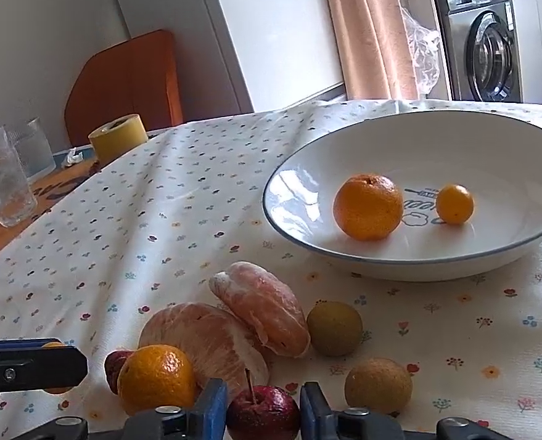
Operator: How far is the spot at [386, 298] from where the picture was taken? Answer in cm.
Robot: 23.4 centimetres, roughly.
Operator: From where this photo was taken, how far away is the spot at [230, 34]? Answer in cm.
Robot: Roughly 102.5 centimetres from the viewpoint.
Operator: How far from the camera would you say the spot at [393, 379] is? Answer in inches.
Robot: The depth is 6.6 inches.
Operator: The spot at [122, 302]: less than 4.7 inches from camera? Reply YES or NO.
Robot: NO.
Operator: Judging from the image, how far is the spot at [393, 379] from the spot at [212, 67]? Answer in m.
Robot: approx 1.073 metres
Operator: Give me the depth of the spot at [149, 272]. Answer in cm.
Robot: The spot at [149, 272] sits about 32.3 centimetres away.
